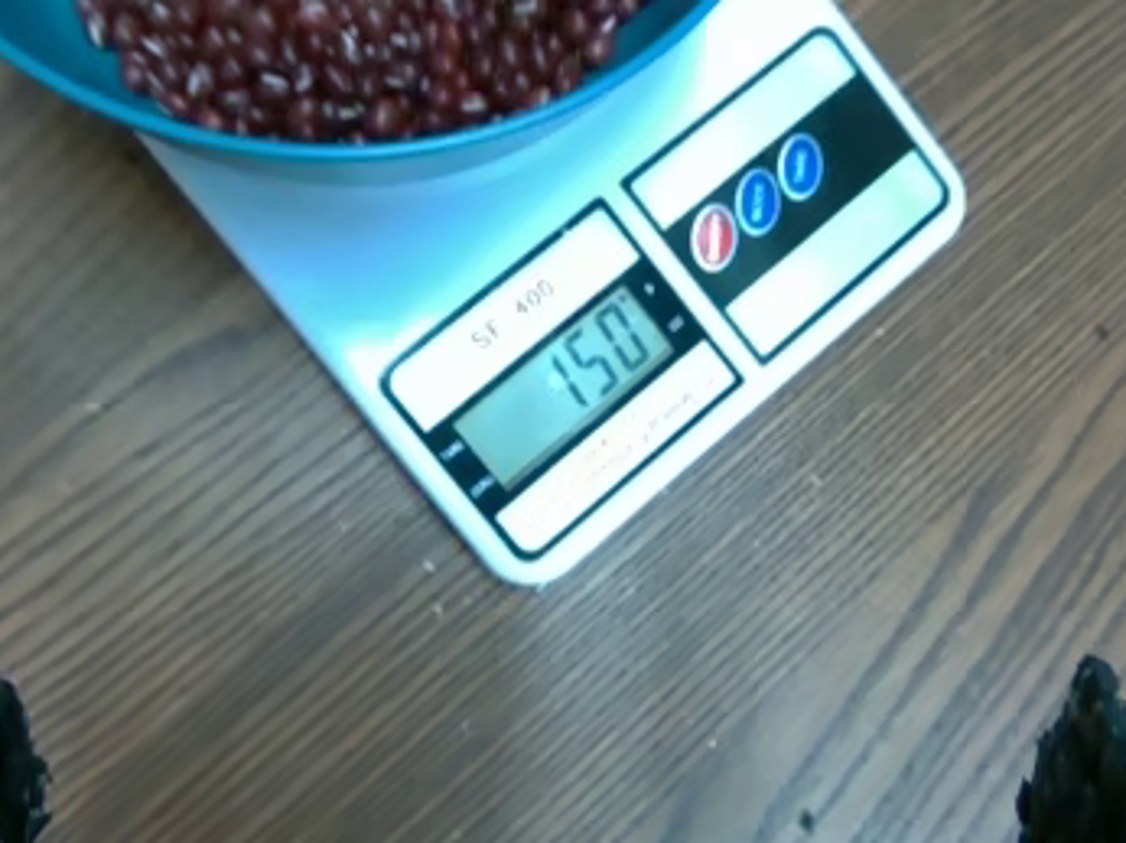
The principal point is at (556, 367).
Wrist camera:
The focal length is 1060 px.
I need the 3D location of the display in the camera's coordinate frame (x right, y down, z forward). What is it in inches?
(0.5, -0.2, 9.8)
